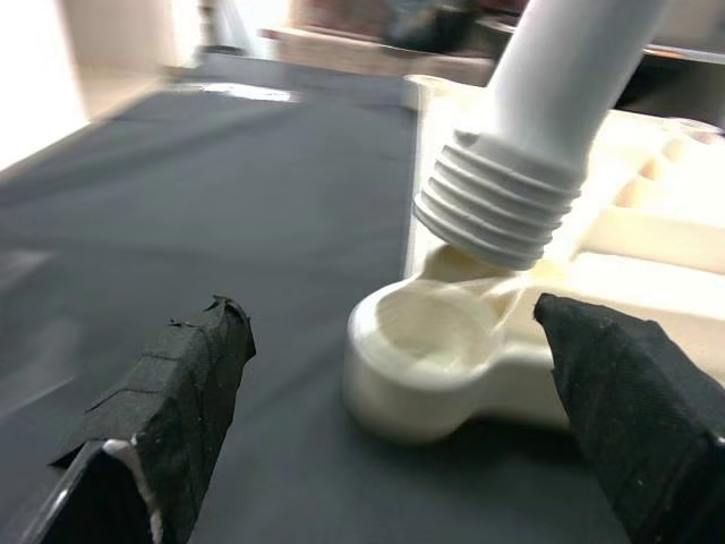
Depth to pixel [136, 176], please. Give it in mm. 319 millimetres
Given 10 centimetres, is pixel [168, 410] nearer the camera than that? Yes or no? Yes
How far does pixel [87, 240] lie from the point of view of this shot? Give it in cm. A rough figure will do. 25 centimetres
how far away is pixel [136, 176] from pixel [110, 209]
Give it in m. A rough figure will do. 0.05 metres
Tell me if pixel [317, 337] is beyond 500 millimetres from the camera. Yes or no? No
